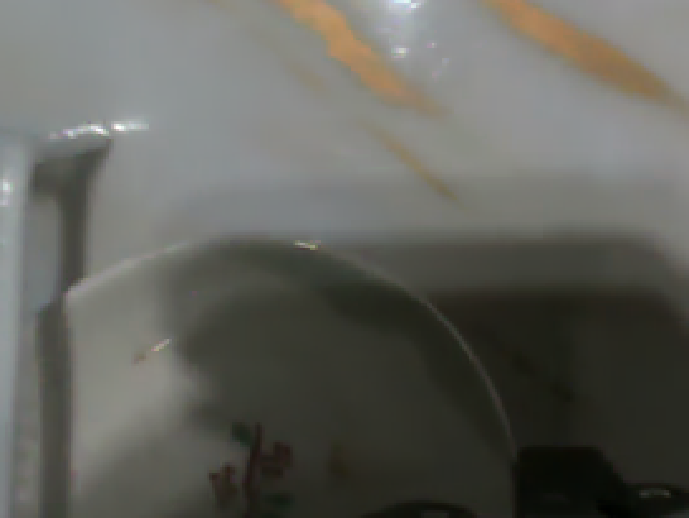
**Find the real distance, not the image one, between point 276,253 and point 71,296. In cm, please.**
4.0cm

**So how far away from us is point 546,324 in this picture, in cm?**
22.3cm

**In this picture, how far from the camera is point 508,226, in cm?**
22.0cm

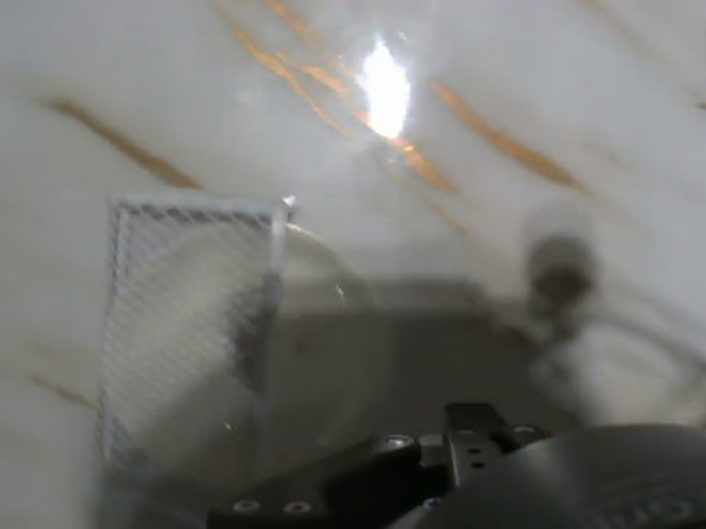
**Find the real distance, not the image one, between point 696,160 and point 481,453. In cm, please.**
18.9cm

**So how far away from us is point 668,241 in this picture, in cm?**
26.0cm

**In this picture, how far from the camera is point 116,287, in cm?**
25.2cm

